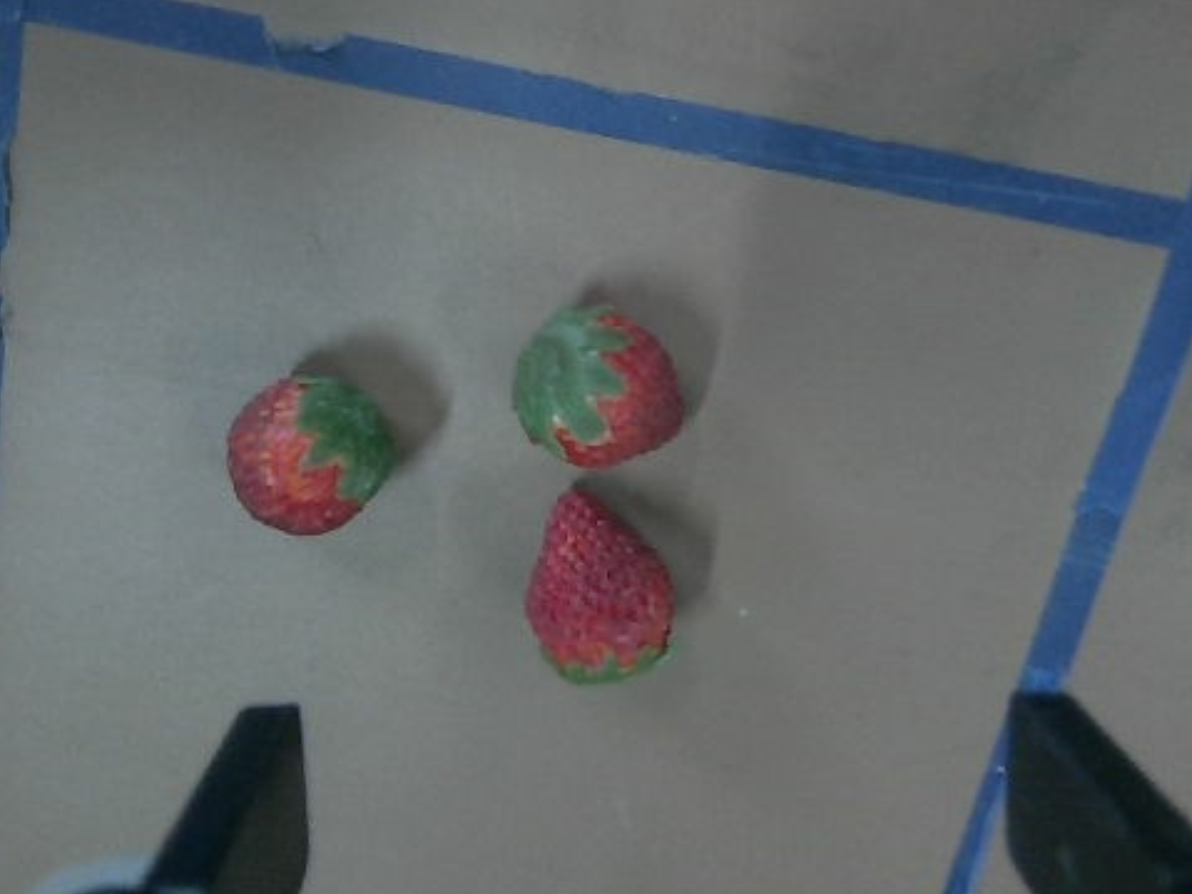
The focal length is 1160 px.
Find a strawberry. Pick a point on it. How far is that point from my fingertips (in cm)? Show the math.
Where the fingertips would meet: at (649, 726), depth ≈ 16.0 cm
Strawberry: at (312, 454), depth ≈ 22.4 cm
Ahead = object depth - fingertip depth = 22.4 - 16.0 = 6.4 cm
Right of the fingertips ≈ -6.0 cm
Down from the fingertips ≈ -3.0 cm
Total distance = √(ahead² + right² + down²) = √(6.4² + (-6.0)² + (-3.0)²) = 9.3 cm
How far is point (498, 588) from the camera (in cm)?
26.0
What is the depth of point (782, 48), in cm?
22.3
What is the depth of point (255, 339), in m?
0.248
